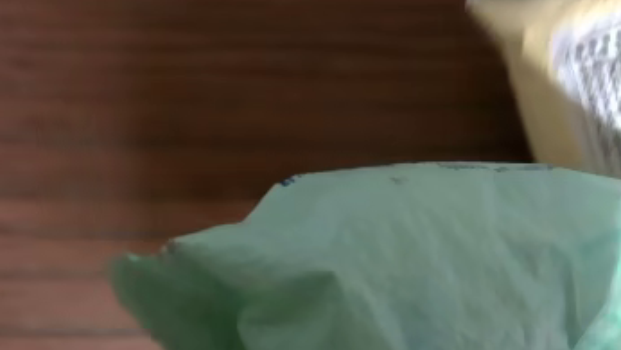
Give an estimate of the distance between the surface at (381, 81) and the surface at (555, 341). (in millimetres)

87 mm

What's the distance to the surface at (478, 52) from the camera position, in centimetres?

16 cm

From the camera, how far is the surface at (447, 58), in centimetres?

16 cm

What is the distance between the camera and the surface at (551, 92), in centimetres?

12 cm

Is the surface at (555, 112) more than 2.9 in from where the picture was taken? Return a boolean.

true

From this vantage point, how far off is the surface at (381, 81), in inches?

6 in

